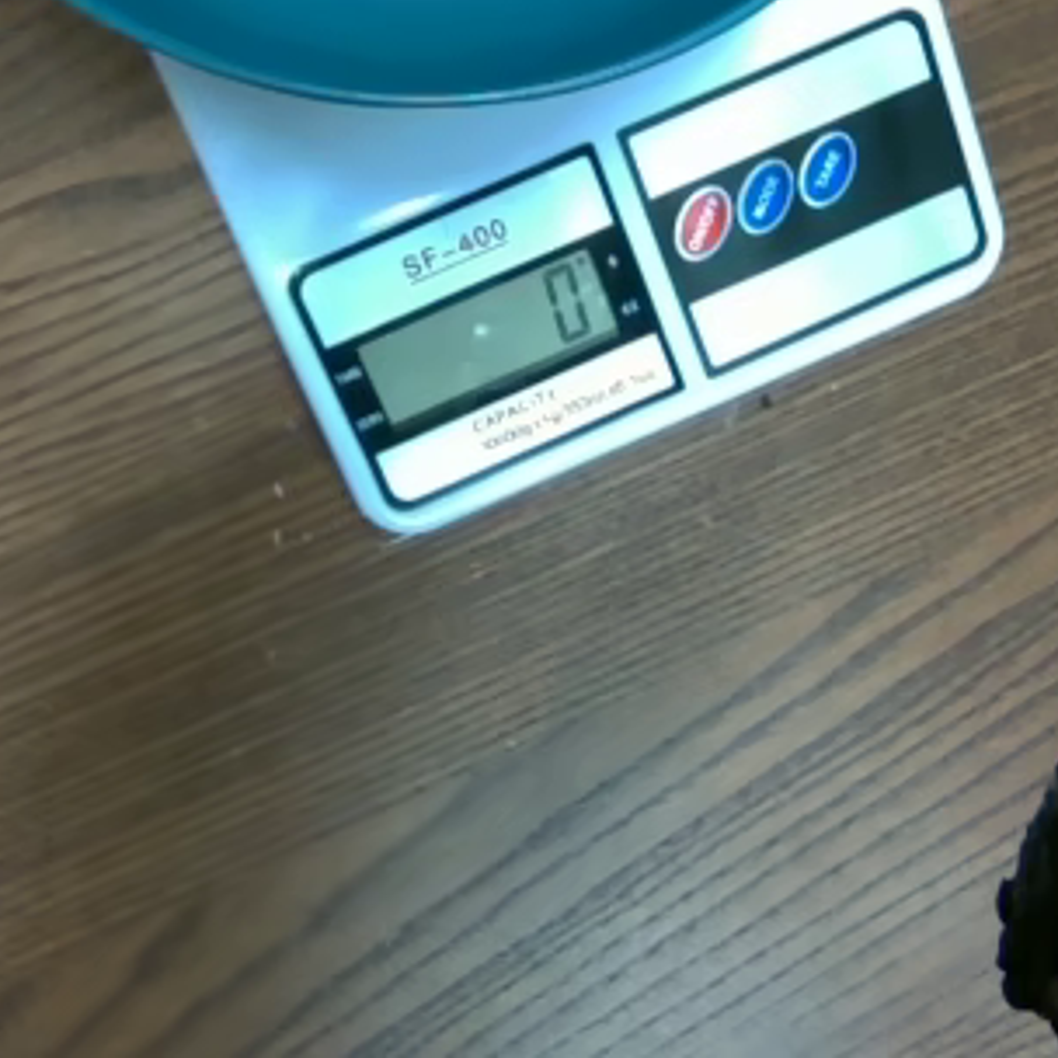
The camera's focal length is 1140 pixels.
Q1. Planning a pinch grasp: is the grey display narrower than the 30 millimetres finger gap? True or false?
A1. True.

Q2. The grey display, length end to end in mm?
A2. 51 millimetres.

Q3. The grey display is how far from the camera in mm?
A3. 235 millimetres.

Q4. I'd like to know the distance between the grey display near <534, 321> and the red button near <701, 220>. Report lengths in mm.
A4. 40 millimetres.

